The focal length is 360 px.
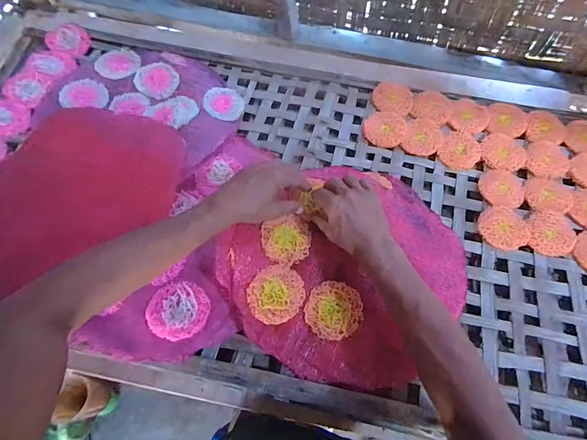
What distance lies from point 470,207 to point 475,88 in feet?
1.136

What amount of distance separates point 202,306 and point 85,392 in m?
0.937

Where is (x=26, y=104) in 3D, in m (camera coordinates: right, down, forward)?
(-0.475, -0.208, 0.689)

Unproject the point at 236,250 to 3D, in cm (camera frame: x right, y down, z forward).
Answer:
(-7.6, 4.2, 49.7)

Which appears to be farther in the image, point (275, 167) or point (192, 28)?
point (192, 28)

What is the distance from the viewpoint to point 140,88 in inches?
27.36

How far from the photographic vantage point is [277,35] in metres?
0.940

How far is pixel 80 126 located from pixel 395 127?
0.544 m

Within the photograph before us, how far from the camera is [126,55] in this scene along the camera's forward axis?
2.406ft

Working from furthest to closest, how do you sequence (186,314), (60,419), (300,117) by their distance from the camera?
(60,419) → (300,117) → (186,314)

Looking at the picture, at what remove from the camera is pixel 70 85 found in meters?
0.687

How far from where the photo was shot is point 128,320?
49.4 cm

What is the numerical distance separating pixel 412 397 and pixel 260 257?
27.3cm

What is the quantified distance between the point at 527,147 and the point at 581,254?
8.36 inches

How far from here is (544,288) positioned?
0.514m

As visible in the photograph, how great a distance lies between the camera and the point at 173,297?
0.505m

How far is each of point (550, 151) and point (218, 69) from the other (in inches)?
25.69

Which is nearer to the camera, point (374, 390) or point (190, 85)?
point (374, 390)

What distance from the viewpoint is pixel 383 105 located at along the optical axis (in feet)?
2.201

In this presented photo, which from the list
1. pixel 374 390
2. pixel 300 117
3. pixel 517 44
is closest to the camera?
pixel 374 390

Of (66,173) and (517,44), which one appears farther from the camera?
(517,44)

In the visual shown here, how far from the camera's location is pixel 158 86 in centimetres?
69.1

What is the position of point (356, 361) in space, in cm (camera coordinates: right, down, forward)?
(8.3, 18.4, 45.9)
